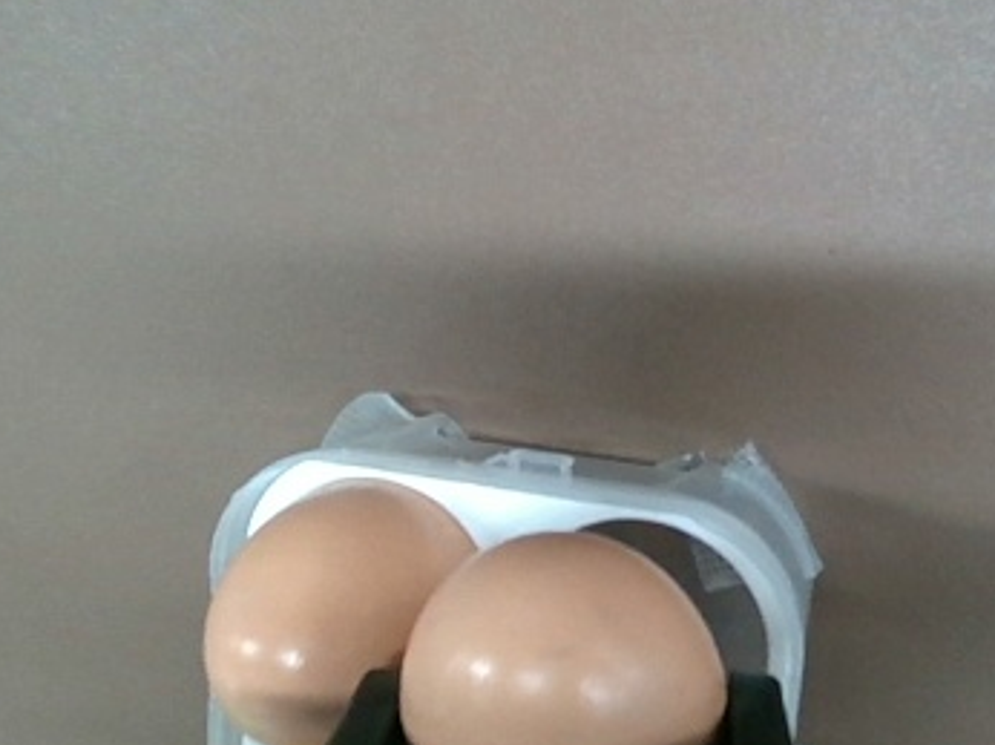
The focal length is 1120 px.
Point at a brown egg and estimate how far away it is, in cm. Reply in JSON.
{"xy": [314, 608], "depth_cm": 15.5}
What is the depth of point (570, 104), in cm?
20.4
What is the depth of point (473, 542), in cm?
17.9
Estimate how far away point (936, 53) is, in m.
0.189
